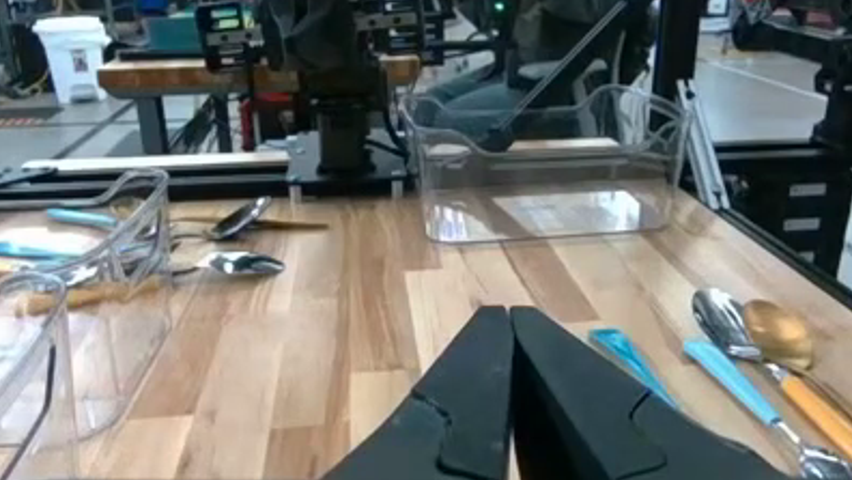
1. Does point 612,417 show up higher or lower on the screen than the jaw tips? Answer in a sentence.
In the shot, point 612,417 appears lower than the jaw tips.
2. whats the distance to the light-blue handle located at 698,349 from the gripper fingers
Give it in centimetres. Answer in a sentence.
The light-blue handle located at 698,349 sits 37.3cm from the gripper's fingertips.
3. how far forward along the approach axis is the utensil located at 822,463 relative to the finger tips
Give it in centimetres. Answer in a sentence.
The fingertips would come level with the utensil located at 822,463 after a forward move of 18.9cm.
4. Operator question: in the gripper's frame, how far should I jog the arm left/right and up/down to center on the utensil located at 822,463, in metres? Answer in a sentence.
It's 0.178m to the right and 0.180m down in the gripper's frame.
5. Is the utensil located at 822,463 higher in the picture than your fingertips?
No.
